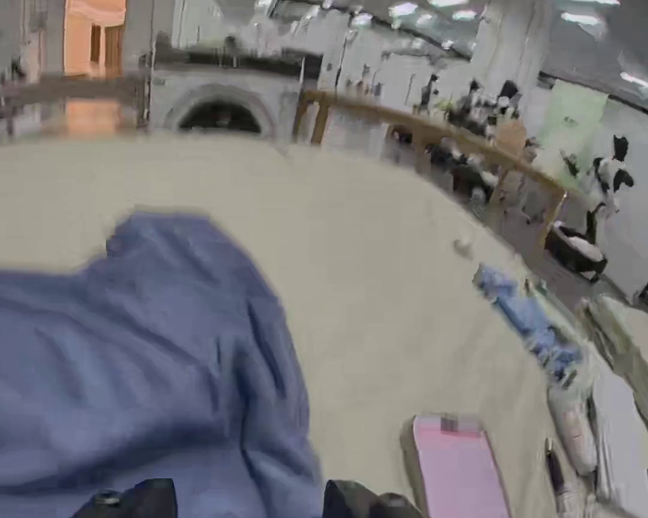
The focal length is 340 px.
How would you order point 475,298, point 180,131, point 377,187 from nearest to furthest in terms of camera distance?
1. point 475,298
2. point 377,187
3. point 180,131

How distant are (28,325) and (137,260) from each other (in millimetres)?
120

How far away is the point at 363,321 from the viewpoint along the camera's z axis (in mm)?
339

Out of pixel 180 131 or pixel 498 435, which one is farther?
pixel 180 131

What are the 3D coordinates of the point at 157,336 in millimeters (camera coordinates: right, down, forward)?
(-123, 55, 227)

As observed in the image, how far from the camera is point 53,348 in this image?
0.191 meters

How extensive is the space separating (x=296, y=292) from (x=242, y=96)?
1170 mm

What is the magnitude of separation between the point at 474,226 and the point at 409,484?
675mm

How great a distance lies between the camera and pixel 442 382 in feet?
0.975

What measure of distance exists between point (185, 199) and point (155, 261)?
0.688ft

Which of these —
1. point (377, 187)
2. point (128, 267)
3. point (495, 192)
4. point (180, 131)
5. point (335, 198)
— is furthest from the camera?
point (495, 192)

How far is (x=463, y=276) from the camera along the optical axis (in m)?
0.510

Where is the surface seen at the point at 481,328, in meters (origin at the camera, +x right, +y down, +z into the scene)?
(0.201, 0.076, 0.400)

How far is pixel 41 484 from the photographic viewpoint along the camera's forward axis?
11.6cm

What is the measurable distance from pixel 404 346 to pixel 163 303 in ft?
0.749

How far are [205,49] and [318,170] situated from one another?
32.78 inches

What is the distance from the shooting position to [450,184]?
407.7cm

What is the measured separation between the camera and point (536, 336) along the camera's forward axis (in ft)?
1.380

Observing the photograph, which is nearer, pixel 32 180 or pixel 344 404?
pixel 344 404

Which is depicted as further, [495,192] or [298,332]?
[495,192]

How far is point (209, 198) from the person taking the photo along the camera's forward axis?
502 millimetres

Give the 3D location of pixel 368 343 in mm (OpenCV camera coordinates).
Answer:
(43, 77, 312)

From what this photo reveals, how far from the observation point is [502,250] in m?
0.698
